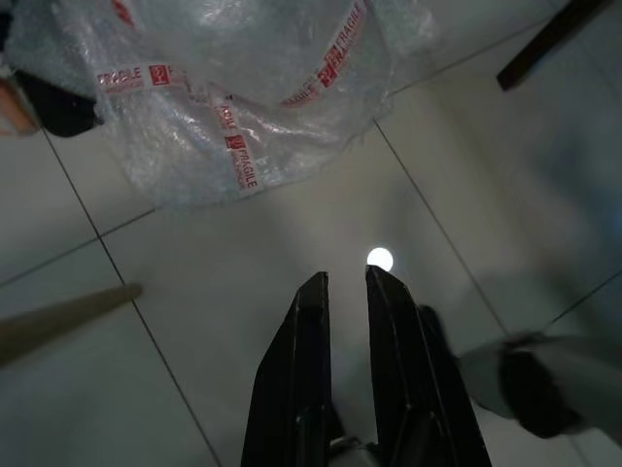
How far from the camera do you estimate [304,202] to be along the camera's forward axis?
74.9cm

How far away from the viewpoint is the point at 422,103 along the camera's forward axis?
2.759 feet

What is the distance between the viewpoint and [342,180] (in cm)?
77.1

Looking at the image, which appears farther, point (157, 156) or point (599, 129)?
point (599, 129)

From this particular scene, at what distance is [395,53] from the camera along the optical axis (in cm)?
82.2

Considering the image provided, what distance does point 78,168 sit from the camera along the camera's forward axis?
0.697 meters

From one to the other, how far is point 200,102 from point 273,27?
0.224 m

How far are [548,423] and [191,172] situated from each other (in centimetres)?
60.4

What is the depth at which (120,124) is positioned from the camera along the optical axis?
681 millimetres

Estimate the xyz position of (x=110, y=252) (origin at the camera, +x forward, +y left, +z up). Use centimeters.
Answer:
(68.1, 35.4, -3.7)

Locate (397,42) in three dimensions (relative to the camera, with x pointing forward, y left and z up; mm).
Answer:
(823, -169, 391)

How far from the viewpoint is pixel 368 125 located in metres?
0.798

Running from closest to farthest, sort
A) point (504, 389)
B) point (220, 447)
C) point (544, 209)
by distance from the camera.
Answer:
point (504, 389) < point (220, 447) < point (544, 209)

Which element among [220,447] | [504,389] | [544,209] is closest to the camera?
[504,389]

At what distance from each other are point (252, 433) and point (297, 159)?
26.88 inches

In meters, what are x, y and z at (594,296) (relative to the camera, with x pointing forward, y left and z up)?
(0.854, -0.597, -0.140)

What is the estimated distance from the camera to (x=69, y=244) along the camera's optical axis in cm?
67.7

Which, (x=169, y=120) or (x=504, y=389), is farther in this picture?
(x=169, y=120)

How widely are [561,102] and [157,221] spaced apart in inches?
35.67

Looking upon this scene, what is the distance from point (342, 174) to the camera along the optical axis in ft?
2.536

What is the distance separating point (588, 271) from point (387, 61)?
622 millimetres

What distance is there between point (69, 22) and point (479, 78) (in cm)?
79.6

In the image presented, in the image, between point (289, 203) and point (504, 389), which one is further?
point (289, 203)
